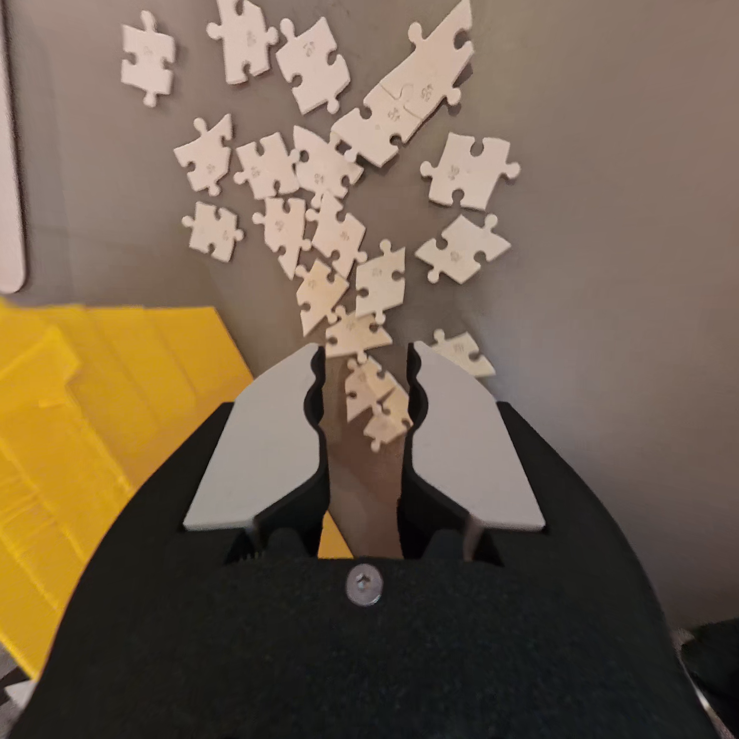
Question: closer one? the spot at pixel 729,672 / the spot at pixel 588,105
Answer: the spot at pixel 588,105

Question: Camera distance of the spot at pixel 423,5 in cm? No need to be exact.
Answer: about 13 centimetres

Question: Check which of the spot at pixel 143,276 and the spot at pixel 651,229 is farther from the camera.
Answer: the spot at pixel 143,276

Question: What's the camera's distance to the spot at pixel 728,126 in cm? No need to be exact.
Answer: about 11 centimetres

